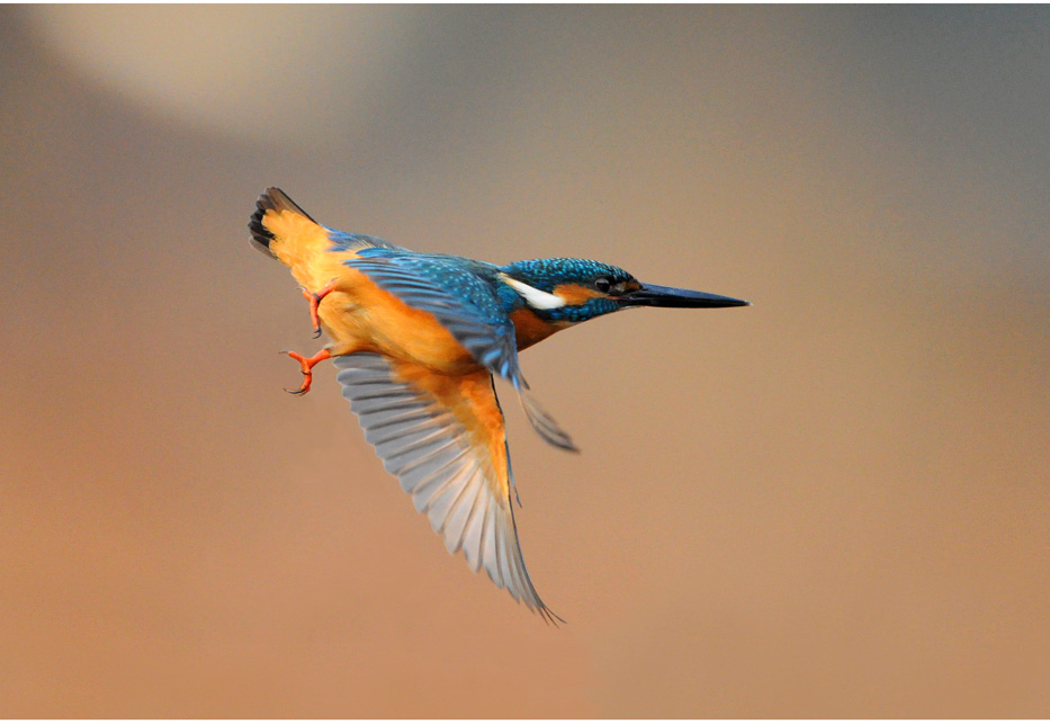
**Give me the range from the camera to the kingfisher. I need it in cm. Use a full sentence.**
The camera sees the kingfisher at a depth of 31.0 cm.

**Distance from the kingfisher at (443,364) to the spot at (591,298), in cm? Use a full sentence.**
The direct distance between the spot at (591,298) and the kingfisher at (443,364) works out to 5.0 cm.

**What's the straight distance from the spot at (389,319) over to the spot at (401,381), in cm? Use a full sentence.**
The Euclidean distance from the spot at (389,319) to the spot at (401,381) measures 5.3 cm.

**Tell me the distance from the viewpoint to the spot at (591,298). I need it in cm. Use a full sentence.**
The distance between the lens and the spot at (591,298) is 31.6 cm.

